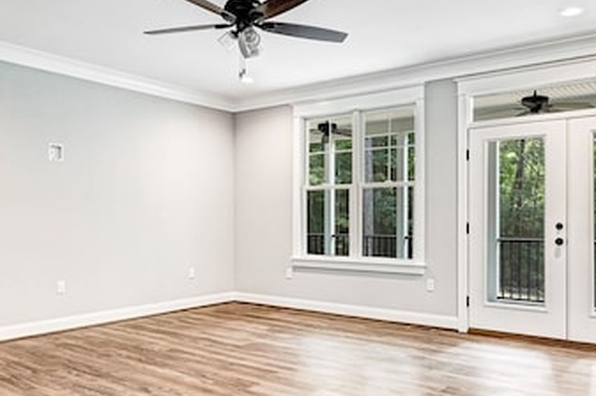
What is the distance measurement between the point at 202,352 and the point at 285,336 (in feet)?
2.98

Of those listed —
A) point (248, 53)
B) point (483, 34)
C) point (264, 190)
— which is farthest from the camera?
point (264, 190)

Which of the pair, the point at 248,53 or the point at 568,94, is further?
the point at 568,94

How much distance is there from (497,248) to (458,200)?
0.60 meters

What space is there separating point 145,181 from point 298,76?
2119mm

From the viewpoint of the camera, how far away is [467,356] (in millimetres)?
4444

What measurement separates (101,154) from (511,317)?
4529 millimetres

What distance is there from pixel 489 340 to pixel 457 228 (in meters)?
1.13

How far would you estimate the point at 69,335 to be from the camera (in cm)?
536

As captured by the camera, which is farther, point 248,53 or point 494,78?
point 494,78

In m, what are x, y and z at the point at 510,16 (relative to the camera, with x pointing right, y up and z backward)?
(1.67, 1.42, -4.30)

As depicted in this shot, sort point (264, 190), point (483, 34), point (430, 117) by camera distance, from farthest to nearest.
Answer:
point (264, 190)
point (430, 117)
point (483, 34)

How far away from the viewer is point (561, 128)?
4948mm

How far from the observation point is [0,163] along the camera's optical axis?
16.8 ft

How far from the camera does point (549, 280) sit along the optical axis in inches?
196

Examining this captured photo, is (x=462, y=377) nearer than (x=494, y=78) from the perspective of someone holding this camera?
Yes

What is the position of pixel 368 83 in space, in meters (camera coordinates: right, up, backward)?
(0.80, 1.28, -6.19)

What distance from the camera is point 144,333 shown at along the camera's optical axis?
5.40 meters

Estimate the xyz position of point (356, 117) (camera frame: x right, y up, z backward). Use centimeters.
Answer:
(70, 95, -648)

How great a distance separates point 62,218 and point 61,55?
160 centimetres

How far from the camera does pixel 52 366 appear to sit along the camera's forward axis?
13.8 ft

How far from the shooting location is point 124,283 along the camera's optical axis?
241 inches

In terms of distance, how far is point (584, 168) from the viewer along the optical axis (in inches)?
190
